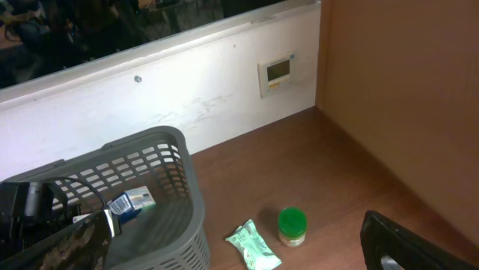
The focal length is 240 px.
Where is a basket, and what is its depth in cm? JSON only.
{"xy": [145, 160], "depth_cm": 59.1}
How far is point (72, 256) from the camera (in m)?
0.07
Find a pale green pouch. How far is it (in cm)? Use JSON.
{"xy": [253, 244], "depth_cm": 58.9}
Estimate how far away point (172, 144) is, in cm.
55.3
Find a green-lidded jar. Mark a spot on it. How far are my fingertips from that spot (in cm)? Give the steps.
Where the fingertips would meet: at (236, 223), depth ≈ 9.5 cm
Green-lidded jar: at (292, 220), depth ≈ 55.7 cm
Ahead = object depth - fingertip depth = 55.7 - 9.5 = 46.2 cm
Right of the fingertips ≈ 12.7 cm
Down from the fingertips ≈ 16.2 cm
Total distance = sqrt(ahead^2 + right^2 + down^2) = sqrt(46.2^2 + 12.7^2 + 16.2^2) = 50.6 cm
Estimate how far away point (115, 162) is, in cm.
56.9
